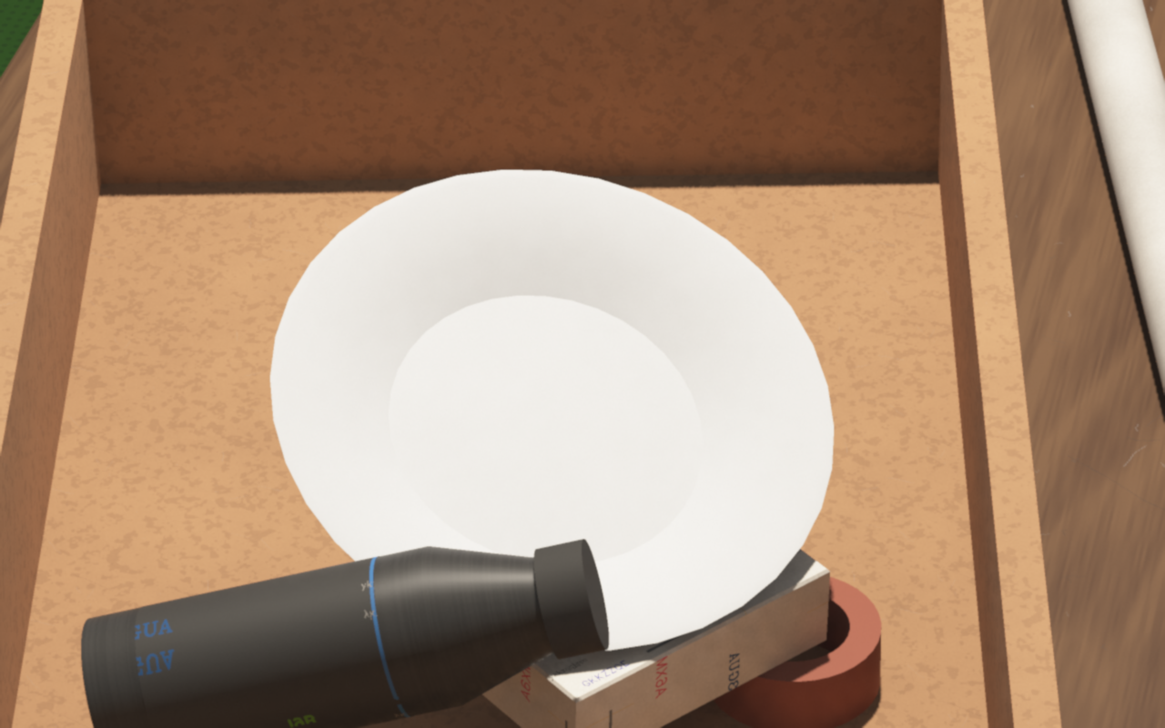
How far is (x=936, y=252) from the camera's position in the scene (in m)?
1.559

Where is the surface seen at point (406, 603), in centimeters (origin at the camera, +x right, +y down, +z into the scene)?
(-4.6, 6.3, 127.2)

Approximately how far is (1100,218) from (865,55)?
93 millimetres

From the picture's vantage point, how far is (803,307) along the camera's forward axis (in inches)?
60.49

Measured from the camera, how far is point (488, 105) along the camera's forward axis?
1.584 meters

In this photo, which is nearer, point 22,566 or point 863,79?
point 22,566

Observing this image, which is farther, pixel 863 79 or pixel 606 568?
pixel 863 79

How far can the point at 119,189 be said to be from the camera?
5.252ft

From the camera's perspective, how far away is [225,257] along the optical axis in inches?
61.70

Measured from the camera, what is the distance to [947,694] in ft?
4.525

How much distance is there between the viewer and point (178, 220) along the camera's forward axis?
1585 millimetres

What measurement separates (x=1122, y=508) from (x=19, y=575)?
0.328 meters

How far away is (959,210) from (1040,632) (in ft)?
0.727

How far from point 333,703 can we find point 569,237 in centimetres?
18.4

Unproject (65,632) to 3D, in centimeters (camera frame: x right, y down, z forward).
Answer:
(-15.0, 7.8, 141.2)

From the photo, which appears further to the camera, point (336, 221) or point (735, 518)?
point (336, 221)

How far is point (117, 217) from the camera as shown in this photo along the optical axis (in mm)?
1588

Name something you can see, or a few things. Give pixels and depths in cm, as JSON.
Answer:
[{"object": "bottle", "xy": [344, 641], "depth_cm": 127.3}]
